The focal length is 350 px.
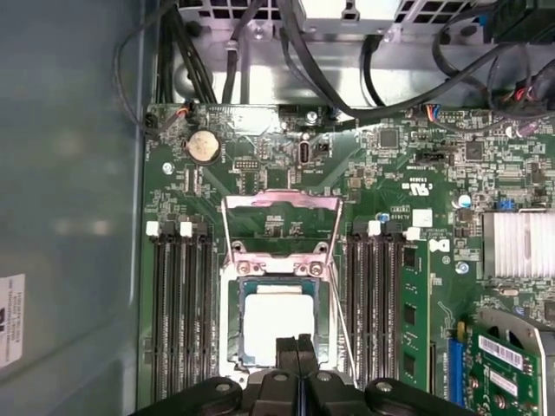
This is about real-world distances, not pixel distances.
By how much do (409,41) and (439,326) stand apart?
0.201 metres

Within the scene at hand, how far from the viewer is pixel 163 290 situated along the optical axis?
220 millimetres

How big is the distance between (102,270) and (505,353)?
212mm

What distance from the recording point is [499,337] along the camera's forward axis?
0.184m

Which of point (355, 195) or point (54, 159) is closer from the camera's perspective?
point (54, 159)

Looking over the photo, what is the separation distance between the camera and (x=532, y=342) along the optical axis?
16.0cm

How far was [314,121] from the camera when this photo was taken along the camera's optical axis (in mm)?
229

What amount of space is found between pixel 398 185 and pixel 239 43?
0.150 metres

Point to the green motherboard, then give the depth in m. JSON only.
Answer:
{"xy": [260, 165], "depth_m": 0.228}

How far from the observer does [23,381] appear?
0.402 ft

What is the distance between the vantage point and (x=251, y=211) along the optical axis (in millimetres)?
226

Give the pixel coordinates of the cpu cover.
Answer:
[280,202]

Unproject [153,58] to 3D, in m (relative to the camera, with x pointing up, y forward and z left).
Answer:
(0.109, 0.244, 0.087)

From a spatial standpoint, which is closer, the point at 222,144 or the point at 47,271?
the point at 47,271

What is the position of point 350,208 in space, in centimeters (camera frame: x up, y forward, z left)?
(0.2, 22.7, -4.9)

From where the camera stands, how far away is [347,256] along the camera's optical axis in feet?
0.733

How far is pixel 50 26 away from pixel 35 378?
13.7 cm

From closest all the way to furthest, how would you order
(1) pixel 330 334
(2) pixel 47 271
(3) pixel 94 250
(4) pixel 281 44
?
(2) pixel 47 271
(3) pixel 94 250
(1) pixel 330 334
(4) pixel 281 44

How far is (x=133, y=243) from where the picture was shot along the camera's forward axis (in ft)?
0.712
